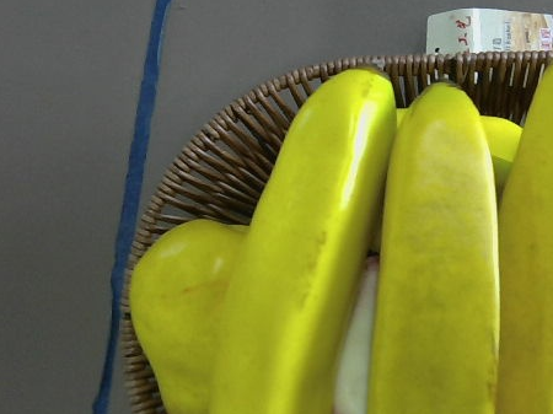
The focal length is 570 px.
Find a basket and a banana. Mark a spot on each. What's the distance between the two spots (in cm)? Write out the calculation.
Basket: pixel (215, 179), depth ≈ 27.5 cm
Banana: pixel (291, 292), depth ≈ 18.0 cm
Gap across the image ≈ 5.8 cm
Depth gap = 27.5 - 18.0 = 9.5 cm
Total distance = √(gap across the image² + depth gap²) = √(5.8² + 9.5²) = 11.1 cm
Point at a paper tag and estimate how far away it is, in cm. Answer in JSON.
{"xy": [458, 31], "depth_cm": 29.0}
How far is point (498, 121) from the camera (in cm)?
23.4
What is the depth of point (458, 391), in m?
0.17
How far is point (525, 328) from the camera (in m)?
0.18
